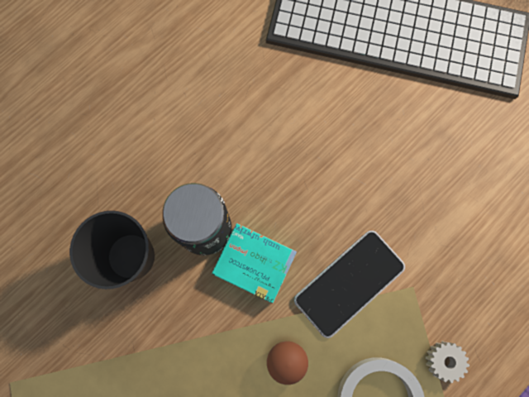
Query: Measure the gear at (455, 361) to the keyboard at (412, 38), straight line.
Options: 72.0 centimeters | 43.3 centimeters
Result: 43.3 centimeters
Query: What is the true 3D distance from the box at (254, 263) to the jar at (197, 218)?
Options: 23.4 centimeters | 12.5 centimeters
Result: 12.5 centimeters
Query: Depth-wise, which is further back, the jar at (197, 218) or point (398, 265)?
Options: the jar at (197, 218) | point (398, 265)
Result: point (398, 265)
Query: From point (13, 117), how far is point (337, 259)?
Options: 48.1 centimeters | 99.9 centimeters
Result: 48.1 centimeters
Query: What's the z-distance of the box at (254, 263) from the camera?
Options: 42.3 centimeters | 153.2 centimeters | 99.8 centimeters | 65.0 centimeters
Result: 65.0 centimeters
